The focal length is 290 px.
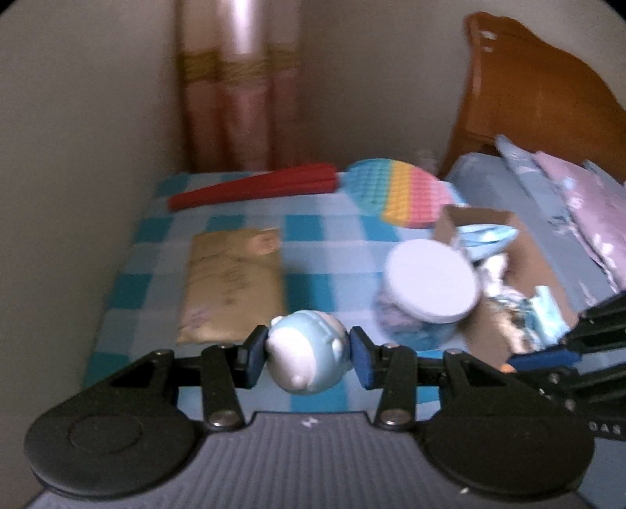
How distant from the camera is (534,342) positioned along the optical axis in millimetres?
258

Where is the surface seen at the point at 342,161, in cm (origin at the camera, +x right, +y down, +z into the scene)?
(14.0, -42.8, 119.5)

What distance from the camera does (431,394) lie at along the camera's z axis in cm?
24.3

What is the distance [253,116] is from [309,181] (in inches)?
6.82

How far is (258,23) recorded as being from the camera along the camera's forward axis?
1.160ft

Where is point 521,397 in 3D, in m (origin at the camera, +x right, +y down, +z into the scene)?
(0.054, 0.035, 0.054)

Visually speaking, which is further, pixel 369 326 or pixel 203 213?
pixel 203 213

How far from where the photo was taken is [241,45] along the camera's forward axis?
373mm

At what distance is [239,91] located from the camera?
435mm

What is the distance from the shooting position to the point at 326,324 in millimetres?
132

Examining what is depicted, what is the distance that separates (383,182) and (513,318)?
309 millimetres

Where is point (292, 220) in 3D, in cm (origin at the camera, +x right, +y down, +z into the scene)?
(-2.5, -5.8, 40.7)

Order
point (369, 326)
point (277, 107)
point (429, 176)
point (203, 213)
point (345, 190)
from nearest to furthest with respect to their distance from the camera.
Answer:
point (369, 326), point (203, 213), point (345, 190), point (429, 176), point (277, 107)

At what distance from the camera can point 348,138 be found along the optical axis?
3.666ft

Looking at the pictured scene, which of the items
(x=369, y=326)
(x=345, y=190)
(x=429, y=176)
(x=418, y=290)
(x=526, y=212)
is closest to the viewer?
(x=418, y=290)

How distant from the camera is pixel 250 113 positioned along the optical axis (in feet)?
1.543

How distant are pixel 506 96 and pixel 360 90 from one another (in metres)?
0.588

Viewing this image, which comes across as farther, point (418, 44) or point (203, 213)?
point (418, 44)

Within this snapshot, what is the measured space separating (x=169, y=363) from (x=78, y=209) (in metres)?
0.258

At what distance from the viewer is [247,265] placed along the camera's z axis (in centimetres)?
26.2

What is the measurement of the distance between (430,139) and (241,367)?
1.290m

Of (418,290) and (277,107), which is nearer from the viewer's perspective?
(418,290)

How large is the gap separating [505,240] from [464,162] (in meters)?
0.819
